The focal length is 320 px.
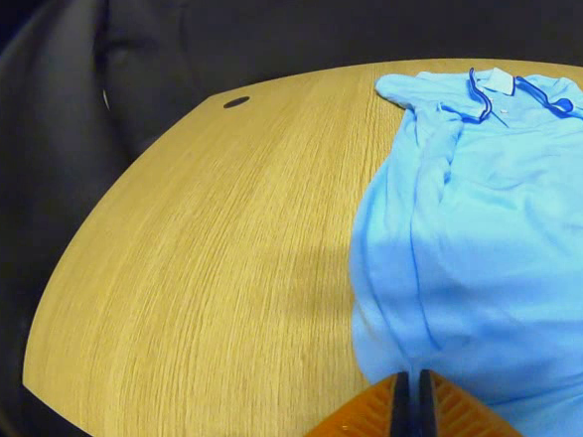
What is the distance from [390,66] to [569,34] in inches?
16.69

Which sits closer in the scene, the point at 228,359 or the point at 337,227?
the point at 228,359

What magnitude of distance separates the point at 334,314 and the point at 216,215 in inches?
6.88

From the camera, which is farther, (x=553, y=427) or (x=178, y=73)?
(x=178, y=73)

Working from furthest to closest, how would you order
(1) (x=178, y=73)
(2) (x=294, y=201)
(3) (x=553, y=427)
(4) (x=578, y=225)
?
(1) (x=178, y=73)
(2) (x=294, y=201)
(4) (x=578, y=225)
(3) (x=553, y=427)

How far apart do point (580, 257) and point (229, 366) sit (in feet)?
0.761

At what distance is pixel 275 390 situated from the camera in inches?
6.16

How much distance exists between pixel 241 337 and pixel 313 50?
0.665 meters

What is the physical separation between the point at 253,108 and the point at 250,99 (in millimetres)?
77

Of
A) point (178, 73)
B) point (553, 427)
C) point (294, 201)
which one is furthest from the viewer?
point (178, 73)

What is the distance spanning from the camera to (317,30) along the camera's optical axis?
0.581 m

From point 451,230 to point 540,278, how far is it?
0.226 ft

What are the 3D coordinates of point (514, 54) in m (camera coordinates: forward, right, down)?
(0.489, 0.435, -0.441)

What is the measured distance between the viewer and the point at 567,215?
0.160 m

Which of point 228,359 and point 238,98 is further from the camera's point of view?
point 238,98

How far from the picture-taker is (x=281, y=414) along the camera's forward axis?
14.4cm

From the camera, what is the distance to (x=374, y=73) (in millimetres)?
547

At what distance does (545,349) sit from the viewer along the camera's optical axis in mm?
105

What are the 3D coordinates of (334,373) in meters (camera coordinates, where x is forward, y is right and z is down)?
(0.152, 0.017, 0.094)

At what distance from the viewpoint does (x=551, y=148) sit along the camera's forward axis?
0.741 feet

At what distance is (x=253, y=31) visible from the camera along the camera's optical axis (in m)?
0.607

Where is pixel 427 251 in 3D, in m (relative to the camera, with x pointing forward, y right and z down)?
(0.180, 0.082, 0.023)

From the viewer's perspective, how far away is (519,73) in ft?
1.412
